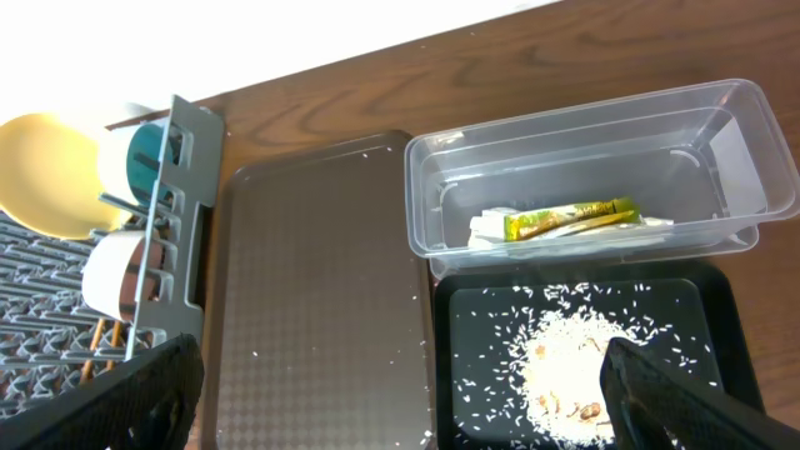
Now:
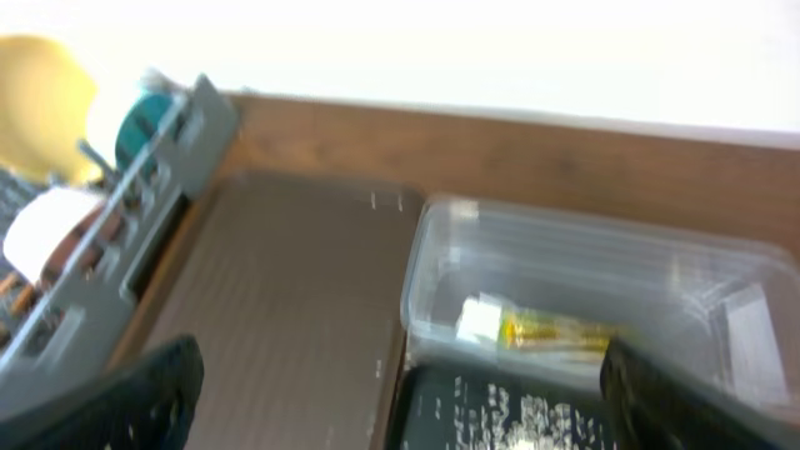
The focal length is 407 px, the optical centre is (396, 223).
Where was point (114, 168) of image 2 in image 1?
[137, 204]
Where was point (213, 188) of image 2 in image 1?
[224, 191]
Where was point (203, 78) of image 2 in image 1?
[176, 99]
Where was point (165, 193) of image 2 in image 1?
[187, 210]
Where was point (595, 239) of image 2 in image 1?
[565, 118]
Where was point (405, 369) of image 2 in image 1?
[435, 285]
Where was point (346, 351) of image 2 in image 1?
[383, 289]
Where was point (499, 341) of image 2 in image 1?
[507, 239]
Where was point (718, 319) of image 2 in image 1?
[703, 149]
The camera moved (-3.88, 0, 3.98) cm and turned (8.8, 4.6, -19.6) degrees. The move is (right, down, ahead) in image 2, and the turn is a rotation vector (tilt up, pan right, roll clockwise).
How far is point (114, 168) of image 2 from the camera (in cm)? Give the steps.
Same point in image 1: (137, 204)
Lens distortion: small
With the camera's turn undone = (137, 204) rotated by (-8.8, -4.6, 19.6) degrees = (105, 171)
Disparity in x = 105 − 114 = -9 px, too small to triangulate
Estimated depth ≈ 48.7 cm
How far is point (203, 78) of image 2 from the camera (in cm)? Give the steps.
Same point in image 1: (176, 99)
Lens distortion: small
With the camera's turn undone = (176, 99) rotated by (-8.8, -4.6, 19.6) degrees = (189, 89)
Disparity in x = 189 − 203 = -14 px
Pixels from centre = 189 − 396 = -207 px
Depth = (focal length × move right − pixels from centre × move ahead) ÷ disparity = (407 × (-3.88) − (-207) × 3.98) ÷ (-14) = (-1579.16 − (-823.86)) ÷ (-14) = -755.3 ÷ (-14) = 53.9 cm
